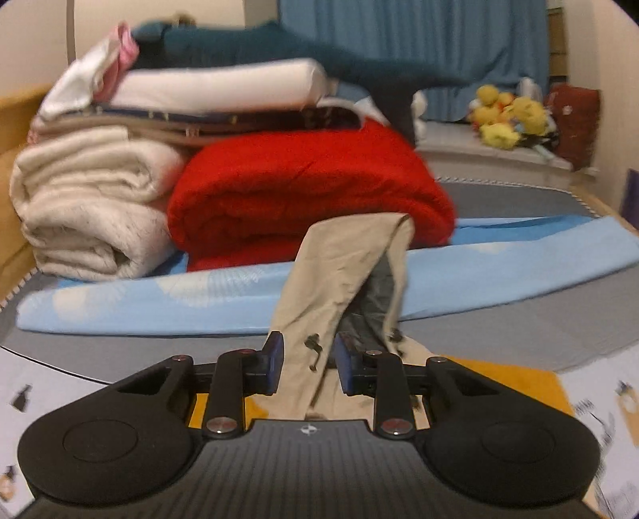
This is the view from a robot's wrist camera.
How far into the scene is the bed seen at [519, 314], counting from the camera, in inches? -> 16.8 in
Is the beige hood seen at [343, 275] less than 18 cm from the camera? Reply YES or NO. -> NO
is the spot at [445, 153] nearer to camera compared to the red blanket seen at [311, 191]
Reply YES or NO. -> NO
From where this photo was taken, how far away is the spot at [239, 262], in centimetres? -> 56.9 cm
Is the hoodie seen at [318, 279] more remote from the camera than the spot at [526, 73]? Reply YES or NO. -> NO
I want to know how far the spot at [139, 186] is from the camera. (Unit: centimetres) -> 53.4 cm
